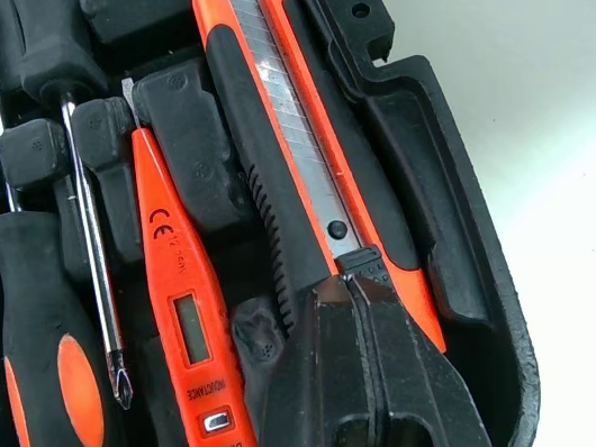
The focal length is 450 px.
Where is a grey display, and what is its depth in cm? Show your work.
Location: (192, 329)
Edges: (183, 298), (200, 362)
Apparent span = √((200 − 183)² + (362 − 298)²) = 66 px
True span ≈ 1.7 cm
Distance = focal length × true span ÷ apparent span = 450 × 1.7 ÷ 66 = 11.6 cm
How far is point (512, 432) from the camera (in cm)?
9.6
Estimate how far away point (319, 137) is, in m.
0.119
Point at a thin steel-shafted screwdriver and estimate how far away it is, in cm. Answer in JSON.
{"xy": [91, 262], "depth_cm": 12.0}
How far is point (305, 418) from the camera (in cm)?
5.9
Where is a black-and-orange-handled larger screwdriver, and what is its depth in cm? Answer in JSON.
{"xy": [47, 368], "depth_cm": 10.9}
